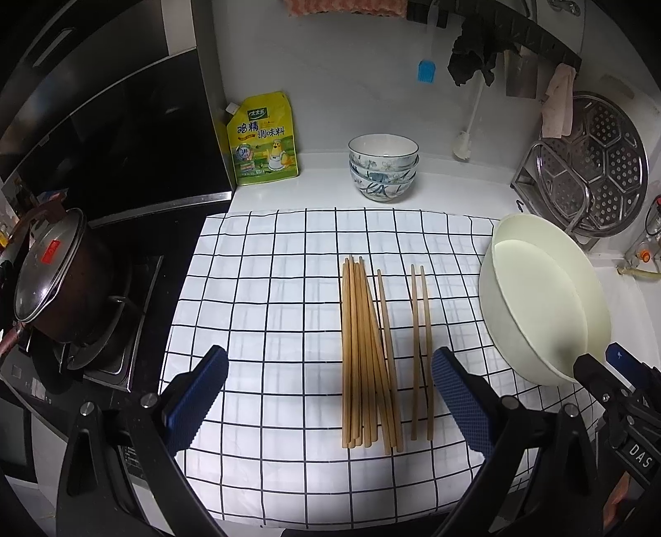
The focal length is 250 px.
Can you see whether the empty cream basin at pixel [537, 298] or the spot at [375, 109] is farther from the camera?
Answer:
spot at [375, 109]
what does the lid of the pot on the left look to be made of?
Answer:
glass with a metal rim
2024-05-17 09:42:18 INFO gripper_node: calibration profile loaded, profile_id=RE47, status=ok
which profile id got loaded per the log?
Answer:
The loaded profile id is RE47.
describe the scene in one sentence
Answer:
A kitchen counter with chopsticks laid out on a checked cloth, a cream basin, stacked bowls and a yellow pouch around it, a pot on the stove at left, and dark gripper parts at the bottom.
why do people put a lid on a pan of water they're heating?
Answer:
A lid keeps the heat and steam in, so the water boils faster.
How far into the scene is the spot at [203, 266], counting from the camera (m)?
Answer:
0.344
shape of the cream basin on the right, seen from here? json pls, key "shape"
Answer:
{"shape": "oval"}
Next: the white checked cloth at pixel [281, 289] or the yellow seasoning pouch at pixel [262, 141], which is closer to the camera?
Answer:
white checked cloth
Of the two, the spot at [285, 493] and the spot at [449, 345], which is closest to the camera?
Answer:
spot at [285, 493]
